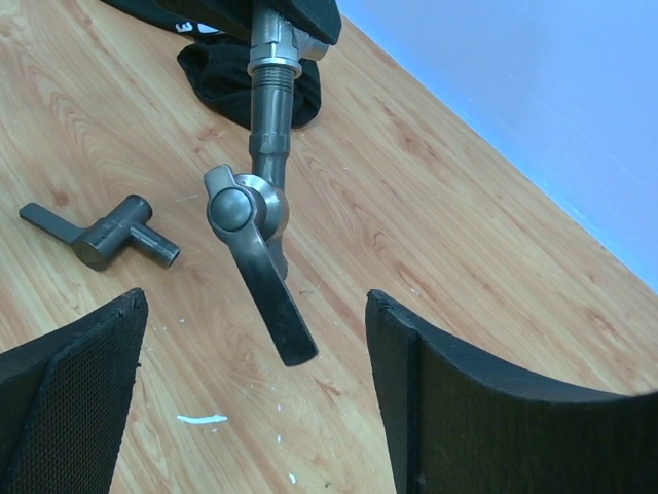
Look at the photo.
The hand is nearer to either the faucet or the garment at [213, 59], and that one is the faucet.
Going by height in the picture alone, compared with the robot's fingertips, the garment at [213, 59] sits higher.
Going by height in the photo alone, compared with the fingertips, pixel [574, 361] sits lower.
